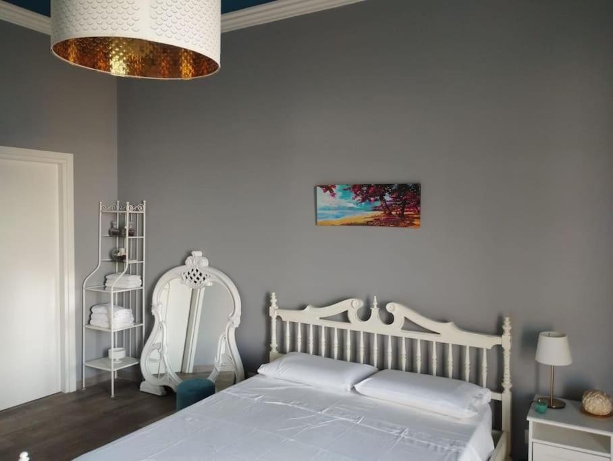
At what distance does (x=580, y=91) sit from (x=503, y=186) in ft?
2.10

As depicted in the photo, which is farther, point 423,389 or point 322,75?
point 322,75

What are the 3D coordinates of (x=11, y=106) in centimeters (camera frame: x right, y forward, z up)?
(-222, 392, 93)

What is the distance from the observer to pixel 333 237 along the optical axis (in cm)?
363

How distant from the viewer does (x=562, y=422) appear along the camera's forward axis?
256 centimetres

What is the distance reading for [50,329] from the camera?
436cm

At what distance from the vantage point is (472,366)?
3133 mm

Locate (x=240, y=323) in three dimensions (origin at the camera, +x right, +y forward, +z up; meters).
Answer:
(-0.51, 4.07, -0.73)

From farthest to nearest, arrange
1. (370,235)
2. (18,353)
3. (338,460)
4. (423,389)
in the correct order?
1. (18,353)
2. (370,235)
3. (423,389)
4. (338,460)

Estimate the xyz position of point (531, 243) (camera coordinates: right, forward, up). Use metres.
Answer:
(1.28, 2.97, -0.07)

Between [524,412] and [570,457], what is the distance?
47 cm

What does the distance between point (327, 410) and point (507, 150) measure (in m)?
1.80

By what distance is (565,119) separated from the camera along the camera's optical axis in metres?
2.88

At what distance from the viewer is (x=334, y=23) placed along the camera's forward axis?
359cm

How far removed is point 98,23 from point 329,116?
224cm

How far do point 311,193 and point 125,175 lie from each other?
1.98 m

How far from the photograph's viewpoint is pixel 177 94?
4367 mm

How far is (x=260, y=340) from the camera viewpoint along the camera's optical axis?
13.0ft

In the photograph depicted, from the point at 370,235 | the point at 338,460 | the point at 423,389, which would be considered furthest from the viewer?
the point at 370,235

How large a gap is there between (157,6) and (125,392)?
3674 millimetres

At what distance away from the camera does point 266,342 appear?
395cm

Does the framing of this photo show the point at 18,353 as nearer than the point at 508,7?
No
